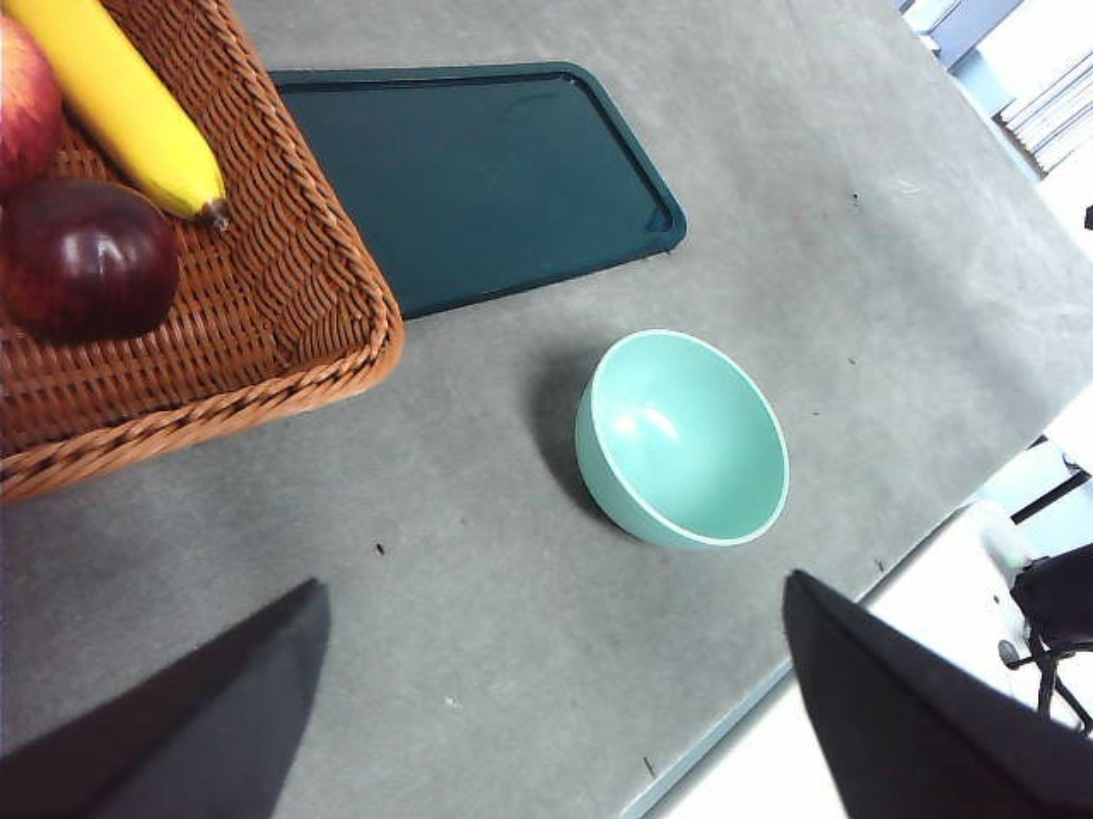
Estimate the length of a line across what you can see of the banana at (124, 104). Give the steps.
Physical size ≈ 3.6 cm
Edge pixels: (91, 131), (157, 80)
Apparent size = √((157 − 91)² + (131 − 80)²) = 83 px
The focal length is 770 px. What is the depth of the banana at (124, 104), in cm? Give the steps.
Distance = focal length × physical size / apparent size = 770 × 3.6 / 83 = 33.4 cm
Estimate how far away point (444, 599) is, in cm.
35.0
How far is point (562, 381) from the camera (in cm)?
44.2
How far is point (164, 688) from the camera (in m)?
0.088
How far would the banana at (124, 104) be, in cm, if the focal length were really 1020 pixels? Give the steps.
Distance = focal length × physical size / apparent size = 1020 × 3.6 / 83 = 44.2 cm
